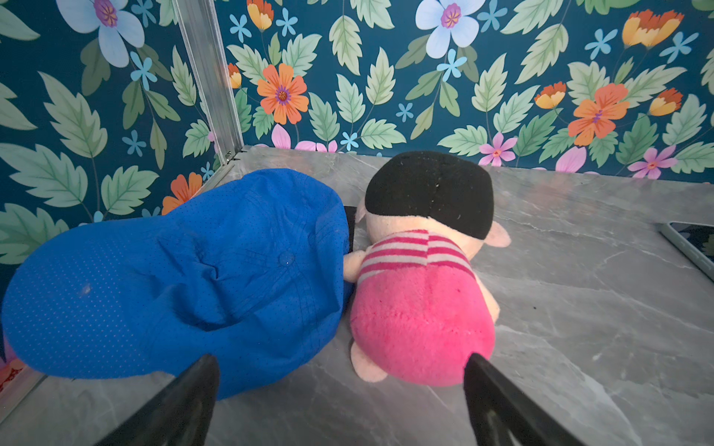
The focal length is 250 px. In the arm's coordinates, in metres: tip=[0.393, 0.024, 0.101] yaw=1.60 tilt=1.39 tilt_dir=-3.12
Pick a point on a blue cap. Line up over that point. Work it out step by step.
Blue cap: pixel (173, 278)
Going straight down, the gripper lands: below the picture
Offset right in the picture: about -0.137 m
Offset up in the picture: about 0.097 m
Picture right, in the arm's axes = (cos(yaw), sin(yaw)) = (cos(1.60), sin(1.60)) = (-0.029, 1.000)
Picture up, in the arm's axes = (-sin(yaw), cos(yaw)) = (-1.000, -0.029)
Move = offset right * picture right + offset up * picture up = -0.137 * (-0.029, 1.000) + 0.097 * (-1.000, -0.029) = (-0.093, -0.140) m
Target = tip + move = (0.393, 0.024) + (-0.093, -0.140) = (0.300, -0.116) m
Length of the move = sqrt((-0.093)^2 + (-0.140)^2) = 0.168 m
Already lined up (within 0.02 m)? 0.168 >= 0.02, so no
